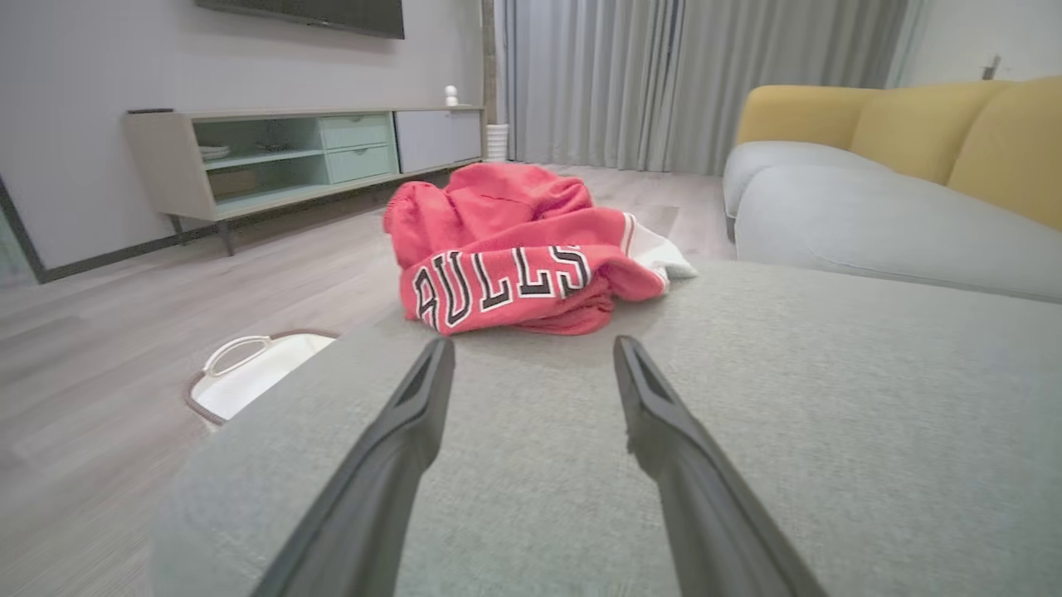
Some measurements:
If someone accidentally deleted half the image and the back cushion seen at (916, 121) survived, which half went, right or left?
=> left
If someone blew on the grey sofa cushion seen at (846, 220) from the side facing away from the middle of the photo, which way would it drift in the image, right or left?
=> left
